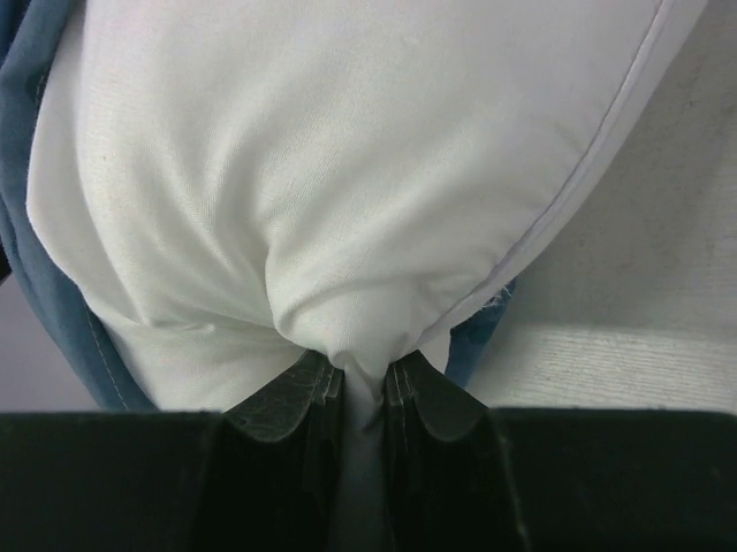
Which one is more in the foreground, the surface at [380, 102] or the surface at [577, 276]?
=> the surface at [380, 102]
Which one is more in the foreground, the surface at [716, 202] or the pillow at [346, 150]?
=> the pillow at [346, 150]
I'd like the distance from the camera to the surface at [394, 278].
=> 12.2 cm
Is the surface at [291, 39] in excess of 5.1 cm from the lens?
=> yes
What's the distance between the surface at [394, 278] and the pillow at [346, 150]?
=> 3.8 cm
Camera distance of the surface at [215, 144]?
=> 13.6 cm
